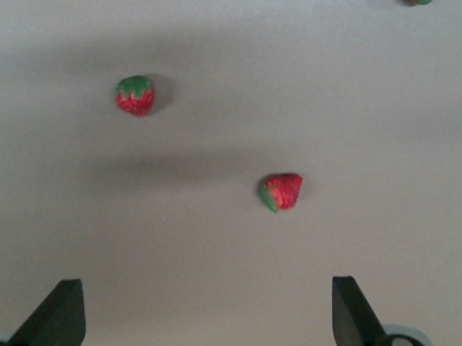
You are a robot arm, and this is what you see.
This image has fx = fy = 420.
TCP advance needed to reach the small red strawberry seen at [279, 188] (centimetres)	20.5
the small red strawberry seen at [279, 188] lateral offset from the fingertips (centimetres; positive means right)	5.0
